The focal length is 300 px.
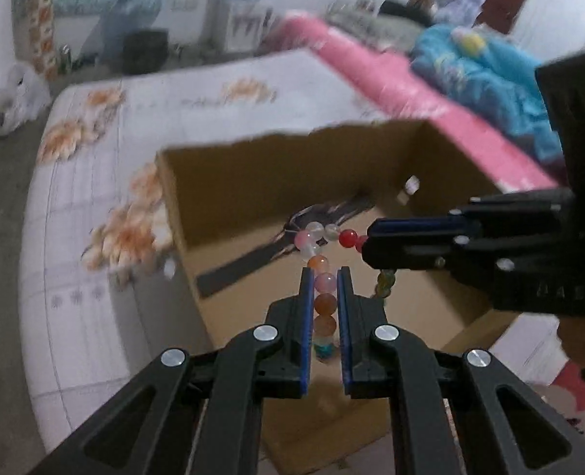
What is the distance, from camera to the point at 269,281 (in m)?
0.279

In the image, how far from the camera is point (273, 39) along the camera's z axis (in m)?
0.785

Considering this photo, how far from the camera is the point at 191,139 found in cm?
38.5

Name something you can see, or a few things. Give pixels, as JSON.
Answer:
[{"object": "bracelet", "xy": [324, 278]}]

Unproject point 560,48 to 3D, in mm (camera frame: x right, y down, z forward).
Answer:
(2172, -1502, 1311)

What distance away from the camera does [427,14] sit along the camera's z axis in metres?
1.229

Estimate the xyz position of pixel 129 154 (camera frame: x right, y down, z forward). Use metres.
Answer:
(-0.219, -0.103, 0.344)

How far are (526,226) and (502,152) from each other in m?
0.528

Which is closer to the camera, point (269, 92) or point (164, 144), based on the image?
point (164, 144)

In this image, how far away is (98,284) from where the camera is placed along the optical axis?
238 mm

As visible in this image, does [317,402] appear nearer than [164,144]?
Yes

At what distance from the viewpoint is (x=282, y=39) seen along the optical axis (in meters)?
0.732

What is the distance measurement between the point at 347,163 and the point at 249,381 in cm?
28.8

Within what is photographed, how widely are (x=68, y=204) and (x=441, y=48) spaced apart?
2.993 feet

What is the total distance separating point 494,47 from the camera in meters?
0.579

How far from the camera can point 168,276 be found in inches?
10.35

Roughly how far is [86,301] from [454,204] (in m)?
0.401

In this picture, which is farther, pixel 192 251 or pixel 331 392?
pixel 192 251
